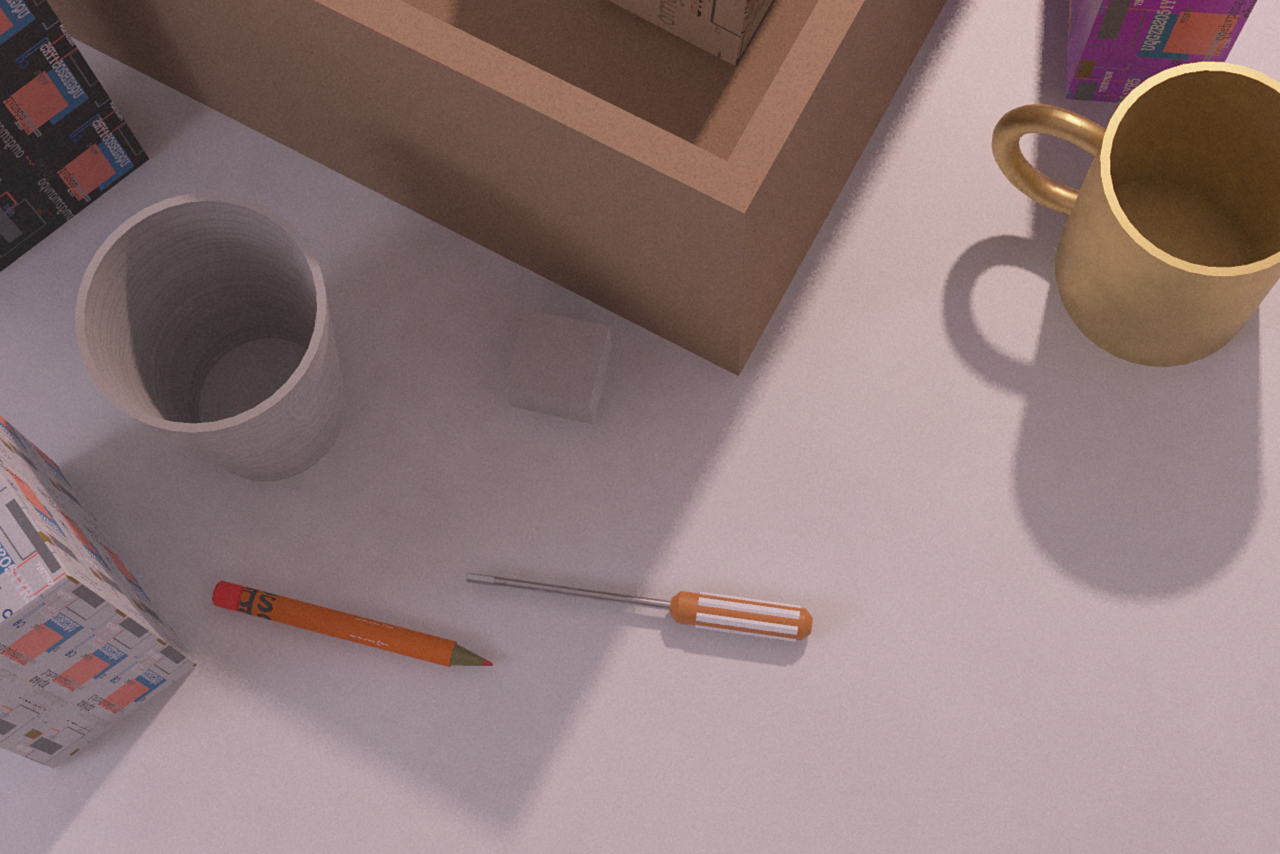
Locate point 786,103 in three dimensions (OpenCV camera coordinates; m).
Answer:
(0.045, -0.098, 0.667)

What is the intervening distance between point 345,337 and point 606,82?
142mm

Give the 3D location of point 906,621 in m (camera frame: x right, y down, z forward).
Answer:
(0.097, 0.071, 0.795)

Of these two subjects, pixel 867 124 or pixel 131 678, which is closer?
pixel 131 678

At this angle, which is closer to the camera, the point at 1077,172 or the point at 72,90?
the point at 72,90

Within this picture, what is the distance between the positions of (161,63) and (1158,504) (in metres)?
0.41

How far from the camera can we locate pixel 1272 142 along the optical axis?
0.76 metres

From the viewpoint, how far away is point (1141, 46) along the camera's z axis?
2.613 ft

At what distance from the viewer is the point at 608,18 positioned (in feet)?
2.82

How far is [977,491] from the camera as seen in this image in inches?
31.75

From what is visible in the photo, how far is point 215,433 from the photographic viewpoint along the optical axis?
0.71 metres

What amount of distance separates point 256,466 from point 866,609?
0.23 meters

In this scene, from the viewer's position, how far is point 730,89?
849 mm

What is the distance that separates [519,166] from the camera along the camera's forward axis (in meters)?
0.73

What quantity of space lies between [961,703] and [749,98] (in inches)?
9.68

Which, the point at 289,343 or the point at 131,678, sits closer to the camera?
the point at 131,678

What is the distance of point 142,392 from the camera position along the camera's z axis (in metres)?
0.76

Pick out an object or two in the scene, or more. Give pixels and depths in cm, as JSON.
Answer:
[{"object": "pen", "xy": [344, 625], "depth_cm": 79.1}]
